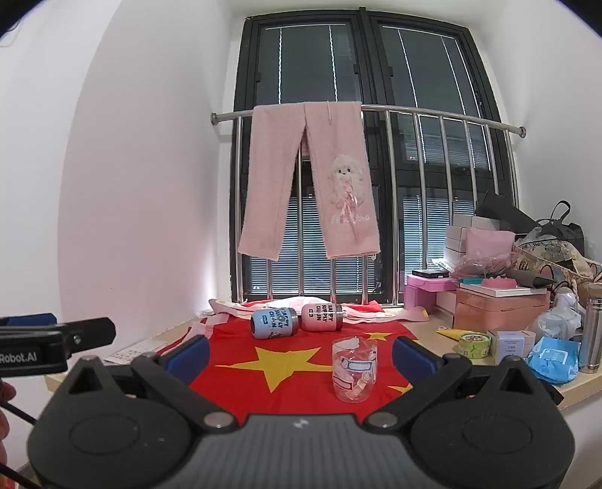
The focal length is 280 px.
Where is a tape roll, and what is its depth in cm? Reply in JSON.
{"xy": [475, 345], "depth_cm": 50.7}
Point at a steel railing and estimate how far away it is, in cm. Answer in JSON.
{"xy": [433, 113], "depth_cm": 104.5}
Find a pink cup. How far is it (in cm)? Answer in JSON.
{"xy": [322, 318], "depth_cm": 78.5}
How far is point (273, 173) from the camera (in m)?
1.053
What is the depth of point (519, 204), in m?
1.093
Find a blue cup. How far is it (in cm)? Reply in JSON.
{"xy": [275, 324], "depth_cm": 72.6}
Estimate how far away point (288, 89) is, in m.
1.235
